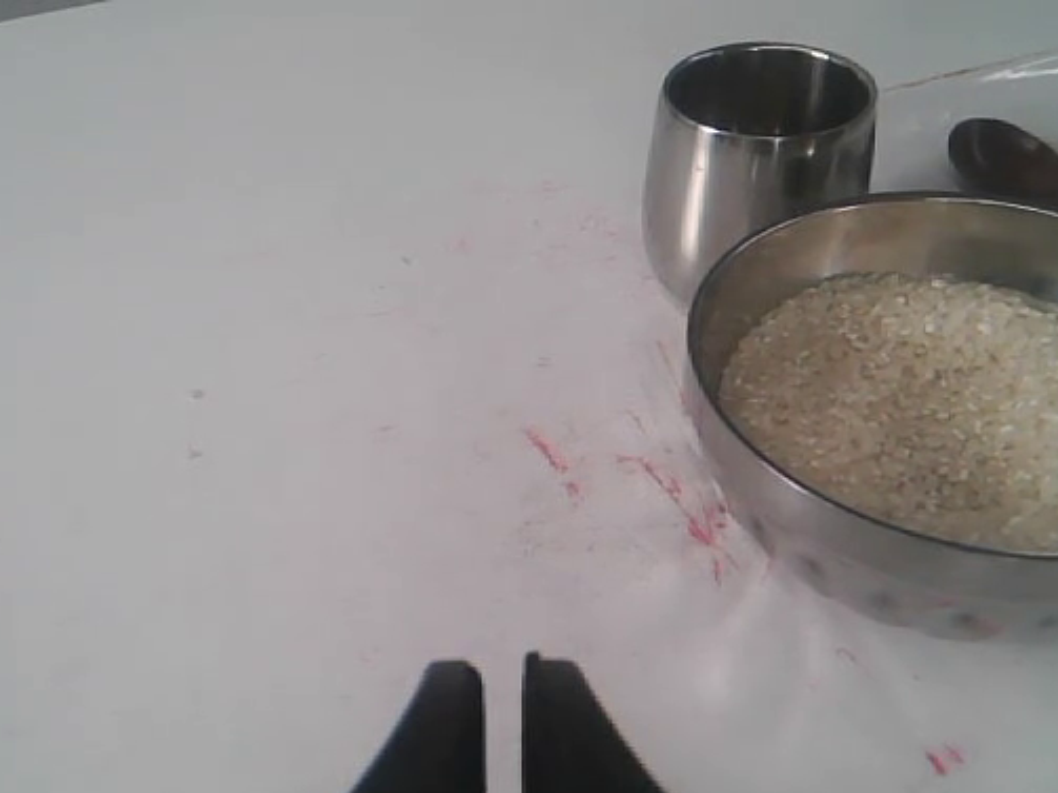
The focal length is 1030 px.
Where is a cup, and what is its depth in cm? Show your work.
Position in the image: (743, 93)
Edges: (645, 206), (862, 71)
Size in pixels = √((862 − 645)² + (206 − 71)²) = 256 px
Actual size ≈ 11.4 cm
Depth = focal length × actual size ÷ size in pixels = 1030 × 11.4 ÷ 256 = 45.9 cm
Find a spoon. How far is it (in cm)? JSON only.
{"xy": [1004, 163], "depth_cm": 53.0}
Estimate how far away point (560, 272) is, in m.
0.516
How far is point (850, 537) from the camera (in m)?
0.314
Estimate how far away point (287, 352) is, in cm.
48.5
